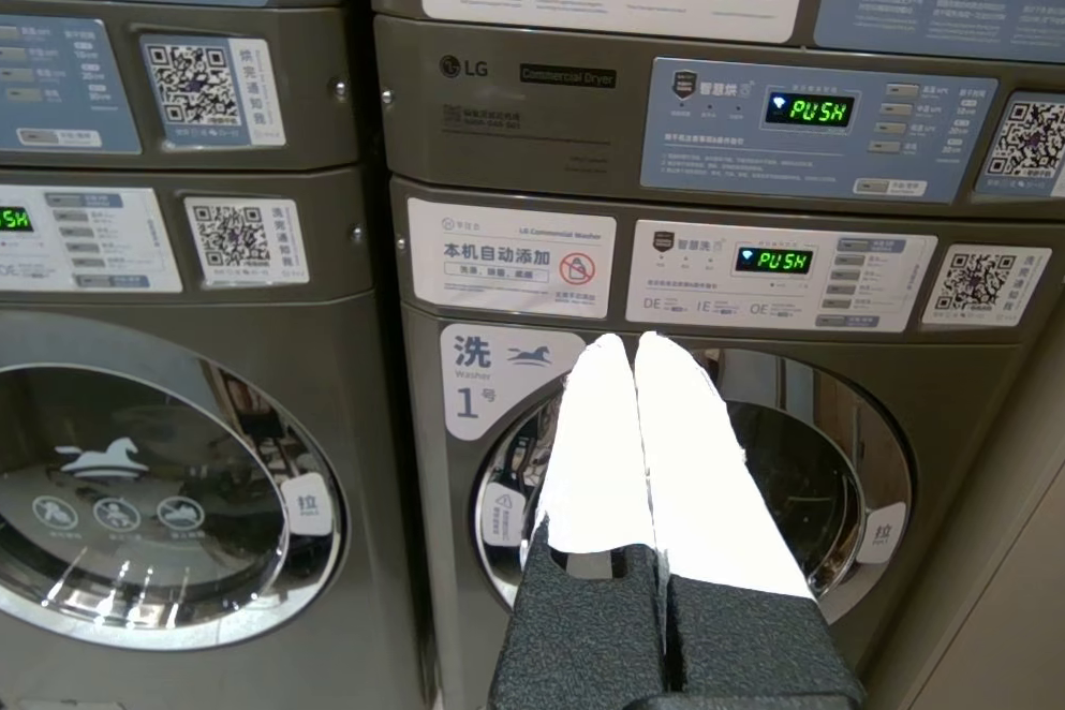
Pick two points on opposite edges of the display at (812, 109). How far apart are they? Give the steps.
Real span ≈ 6.8 cm
Opposite edges: (766, 107), (851, 112)
Apparent span = √((851 - 766)² + (112 - 107)²) = 85 px
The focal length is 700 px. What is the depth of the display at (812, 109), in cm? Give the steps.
Depth = focal length × real span / apparent span = 700 × 6.8 / 85 = 56.0 cm
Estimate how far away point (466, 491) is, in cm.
80.8
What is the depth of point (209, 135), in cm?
57.8
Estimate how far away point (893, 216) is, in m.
0.600
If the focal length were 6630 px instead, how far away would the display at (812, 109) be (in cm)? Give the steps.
Depth = focal length × real span / apparent span = 6630 × 6.8 / 85 = 530.4 cm
